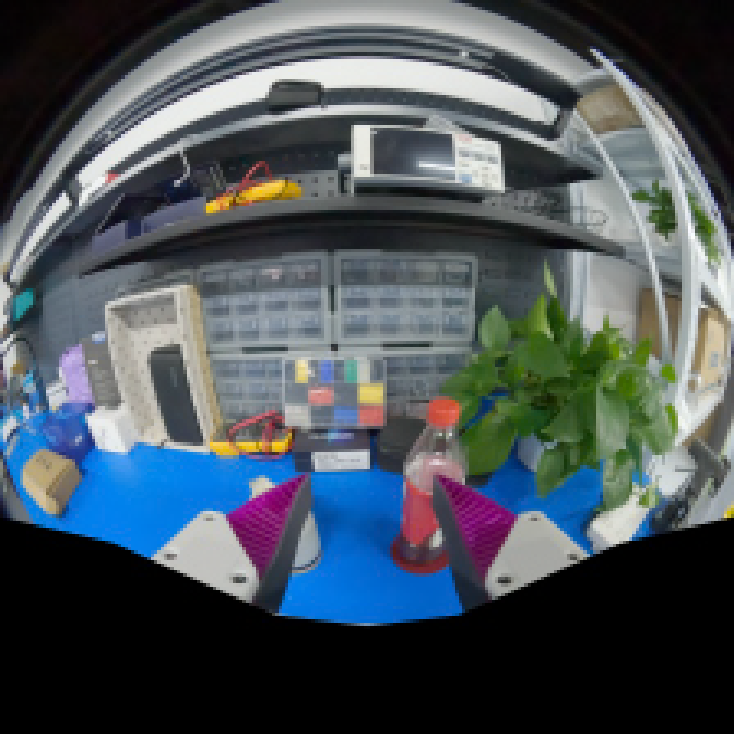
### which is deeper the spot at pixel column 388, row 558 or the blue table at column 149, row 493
The blue table at column 149, row 493.

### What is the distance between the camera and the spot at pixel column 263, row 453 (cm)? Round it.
About 51 cm.

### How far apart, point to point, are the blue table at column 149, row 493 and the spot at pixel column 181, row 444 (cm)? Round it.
About 16 cm.

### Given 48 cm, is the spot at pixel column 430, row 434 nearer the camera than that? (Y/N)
Y.

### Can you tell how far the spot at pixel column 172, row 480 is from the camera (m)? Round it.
About 0.42 m.

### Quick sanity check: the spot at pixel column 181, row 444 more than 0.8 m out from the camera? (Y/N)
N.

